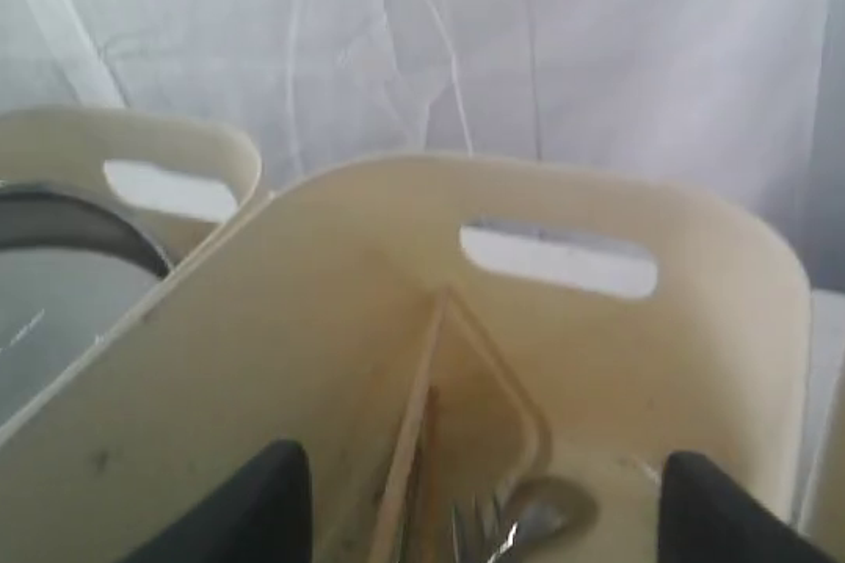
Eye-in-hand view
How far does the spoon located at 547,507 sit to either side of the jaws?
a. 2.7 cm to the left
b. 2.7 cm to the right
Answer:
b. 2.7 cm to the right
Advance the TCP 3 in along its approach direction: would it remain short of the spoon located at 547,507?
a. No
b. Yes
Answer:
b. Yes
